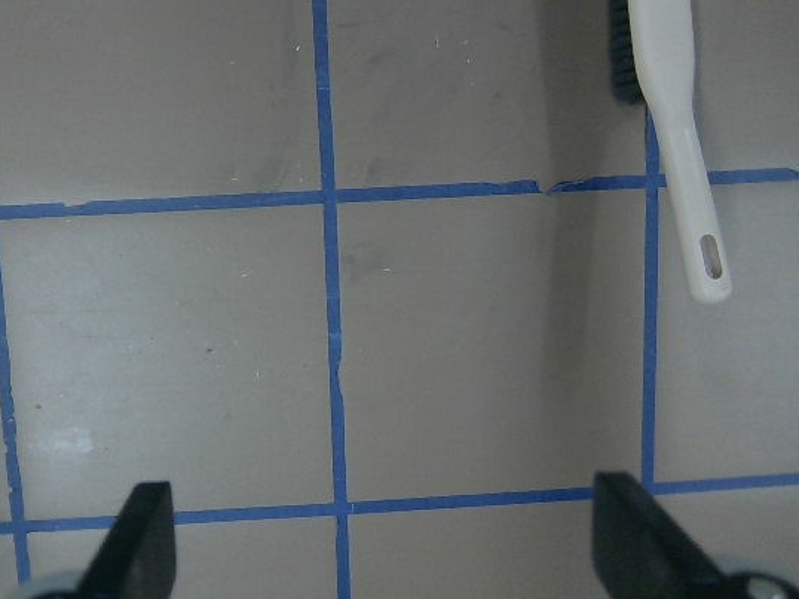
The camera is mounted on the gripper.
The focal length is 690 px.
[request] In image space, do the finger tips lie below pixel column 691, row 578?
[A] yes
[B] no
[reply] [B]
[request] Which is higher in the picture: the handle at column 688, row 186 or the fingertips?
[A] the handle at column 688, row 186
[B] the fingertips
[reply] [A]
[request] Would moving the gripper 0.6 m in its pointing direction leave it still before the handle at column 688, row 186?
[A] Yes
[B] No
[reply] [B]
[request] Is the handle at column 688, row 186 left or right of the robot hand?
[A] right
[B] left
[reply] [A]
